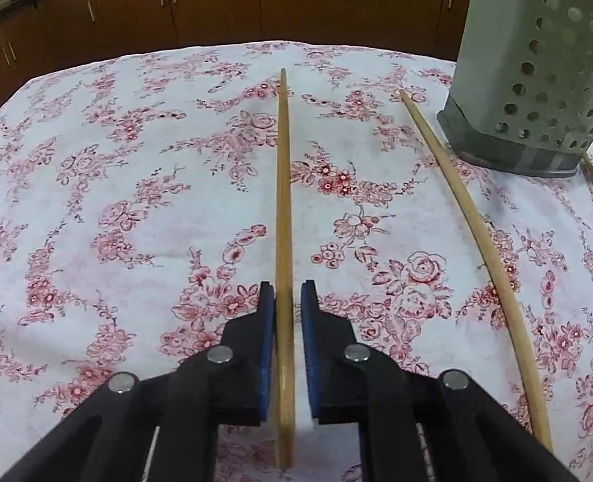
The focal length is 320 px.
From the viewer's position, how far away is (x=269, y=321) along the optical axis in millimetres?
98

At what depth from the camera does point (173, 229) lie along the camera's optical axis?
0.15 meters

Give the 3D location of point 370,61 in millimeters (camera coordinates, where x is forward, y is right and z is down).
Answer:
(265, 72, -169)

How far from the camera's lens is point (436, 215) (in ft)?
0.53

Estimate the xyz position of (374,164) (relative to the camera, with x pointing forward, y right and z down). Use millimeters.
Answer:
(183, 47, -45)

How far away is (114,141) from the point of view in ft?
0.64

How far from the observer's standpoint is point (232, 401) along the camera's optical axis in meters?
0.07

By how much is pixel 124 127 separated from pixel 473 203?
24.3 centimetres

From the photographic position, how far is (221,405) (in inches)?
2.59

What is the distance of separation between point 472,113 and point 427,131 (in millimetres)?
35

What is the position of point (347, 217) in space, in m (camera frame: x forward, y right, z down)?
(0.160, 0.026, -0.012)

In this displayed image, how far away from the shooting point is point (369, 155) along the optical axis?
187mm

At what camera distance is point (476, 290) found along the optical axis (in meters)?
0.14

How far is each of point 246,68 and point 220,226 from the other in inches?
6.90

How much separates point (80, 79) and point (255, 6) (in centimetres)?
109.2

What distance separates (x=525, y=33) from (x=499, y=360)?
0.16 m

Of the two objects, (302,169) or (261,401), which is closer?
(261,401)

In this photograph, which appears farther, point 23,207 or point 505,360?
point 23,207

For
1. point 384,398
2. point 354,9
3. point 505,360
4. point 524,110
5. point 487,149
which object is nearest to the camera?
point 384,398

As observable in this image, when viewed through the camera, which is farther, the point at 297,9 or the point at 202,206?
the point at 297,9

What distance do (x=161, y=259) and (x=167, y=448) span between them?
0.11 m

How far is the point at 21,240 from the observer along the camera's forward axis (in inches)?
5.70

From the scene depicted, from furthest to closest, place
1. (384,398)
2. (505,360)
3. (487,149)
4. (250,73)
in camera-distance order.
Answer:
(250,73) → (487,149) → (505,360) → (384,398)
